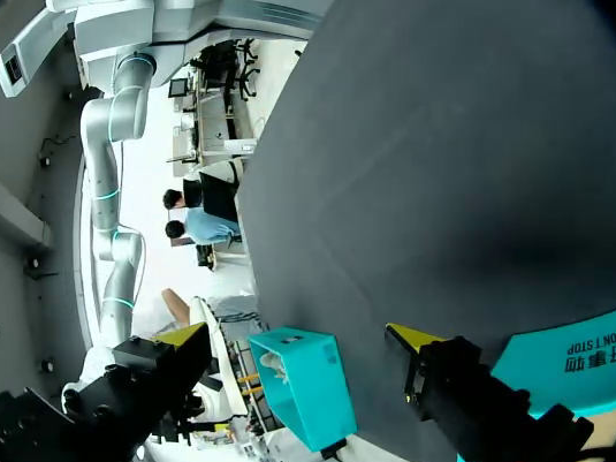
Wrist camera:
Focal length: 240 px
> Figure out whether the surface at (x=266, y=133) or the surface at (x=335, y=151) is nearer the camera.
the surface at (x=335, y=151)
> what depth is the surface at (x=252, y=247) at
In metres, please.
roughly 1.048 metres
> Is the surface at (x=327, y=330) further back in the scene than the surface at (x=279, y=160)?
no
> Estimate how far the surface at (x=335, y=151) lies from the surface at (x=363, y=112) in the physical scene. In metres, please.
roughly 0.103 metres
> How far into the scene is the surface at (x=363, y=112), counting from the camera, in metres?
roughly 0.370 metres
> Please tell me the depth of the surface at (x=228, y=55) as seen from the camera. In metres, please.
roughly 3.275 metres
